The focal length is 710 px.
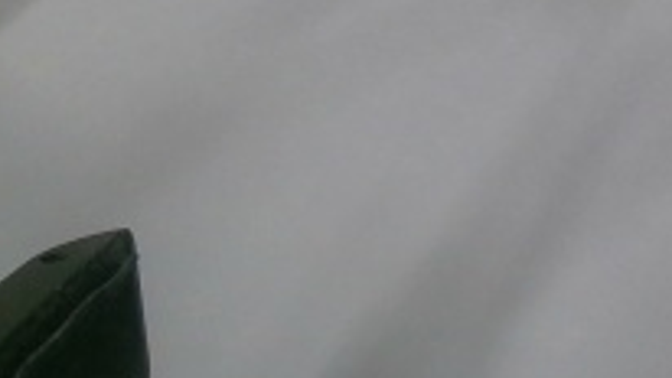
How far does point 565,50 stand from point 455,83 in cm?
3.8

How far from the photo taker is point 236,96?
0.659 ft

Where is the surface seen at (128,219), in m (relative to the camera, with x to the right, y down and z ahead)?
(-0.051, 0.008, 0.180)

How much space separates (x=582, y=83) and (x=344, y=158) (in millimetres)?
75

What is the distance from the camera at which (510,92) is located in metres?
0.201

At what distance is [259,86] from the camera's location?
20.3 centimetres

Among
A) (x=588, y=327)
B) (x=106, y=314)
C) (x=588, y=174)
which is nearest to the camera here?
(x=106, y=314)

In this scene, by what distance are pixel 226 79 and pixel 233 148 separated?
0.079 feet

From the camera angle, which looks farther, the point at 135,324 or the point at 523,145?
the point at 523,145

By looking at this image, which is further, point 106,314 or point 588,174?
point 588,174

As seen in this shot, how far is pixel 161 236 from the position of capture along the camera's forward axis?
178 millimetres

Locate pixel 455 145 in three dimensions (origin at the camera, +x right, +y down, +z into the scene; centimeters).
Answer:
(3.3, -1.2, 19.2)

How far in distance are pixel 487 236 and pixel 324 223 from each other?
4.1 centimetres

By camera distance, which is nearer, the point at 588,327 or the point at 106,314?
the point at 106,314

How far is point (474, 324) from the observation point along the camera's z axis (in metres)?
0.164

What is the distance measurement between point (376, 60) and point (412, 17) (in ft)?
0.068

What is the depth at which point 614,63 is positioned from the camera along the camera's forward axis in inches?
8.17

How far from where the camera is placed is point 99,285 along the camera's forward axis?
0.281ft

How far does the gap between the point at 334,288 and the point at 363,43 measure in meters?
0.079

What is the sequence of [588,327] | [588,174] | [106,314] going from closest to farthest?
[106,314] < [588,327] < [588,174]

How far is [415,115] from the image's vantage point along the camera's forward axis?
0.647 ft

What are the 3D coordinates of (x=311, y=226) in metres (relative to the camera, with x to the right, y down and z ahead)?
(-0.006, 0.009, 0.179)

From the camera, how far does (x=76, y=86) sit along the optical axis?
20.3cm
